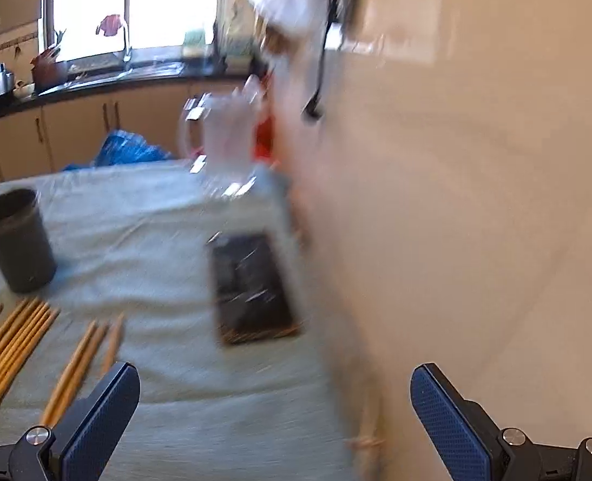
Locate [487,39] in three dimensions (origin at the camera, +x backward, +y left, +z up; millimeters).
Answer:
(-221, -173, 184)

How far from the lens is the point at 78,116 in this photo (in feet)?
3.96

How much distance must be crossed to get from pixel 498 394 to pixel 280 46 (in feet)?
3.43

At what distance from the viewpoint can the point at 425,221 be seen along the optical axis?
35.7cm

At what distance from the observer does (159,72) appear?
4.357ft

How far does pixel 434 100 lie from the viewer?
1.038 ft

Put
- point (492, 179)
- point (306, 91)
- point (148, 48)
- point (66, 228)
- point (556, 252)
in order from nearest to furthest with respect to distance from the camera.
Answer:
point (556, 252) < point (492, 179) < point (66, 228) < point (306, 91) < point (148, 48)

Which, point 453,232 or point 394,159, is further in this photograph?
point 394,159

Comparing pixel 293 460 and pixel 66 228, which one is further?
pixel 66 228

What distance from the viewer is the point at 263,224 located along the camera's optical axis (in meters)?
0.43

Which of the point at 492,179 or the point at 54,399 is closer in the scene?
the point at 54,399

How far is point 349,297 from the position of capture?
591mm

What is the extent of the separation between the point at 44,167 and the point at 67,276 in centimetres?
144.5

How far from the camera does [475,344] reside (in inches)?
10.60

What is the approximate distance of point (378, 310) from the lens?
0.48 m

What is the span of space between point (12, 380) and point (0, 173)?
5.625ft

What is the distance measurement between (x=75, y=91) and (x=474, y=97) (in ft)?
5.08

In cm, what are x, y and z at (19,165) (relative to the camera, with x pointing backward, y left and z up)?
(-122.4, 138.4, 42.1)

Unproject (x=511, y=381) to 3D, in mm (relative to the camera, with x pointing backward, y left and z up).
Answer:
(-219, -185, -114)

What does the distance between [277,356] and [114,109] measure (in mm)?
1439

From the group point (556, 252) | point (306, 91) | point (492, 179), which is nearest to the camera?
point (556, 252)

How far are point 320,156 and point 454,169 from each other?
44.3 cm

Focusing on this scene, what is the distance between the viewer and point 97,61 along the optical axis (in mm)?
1539
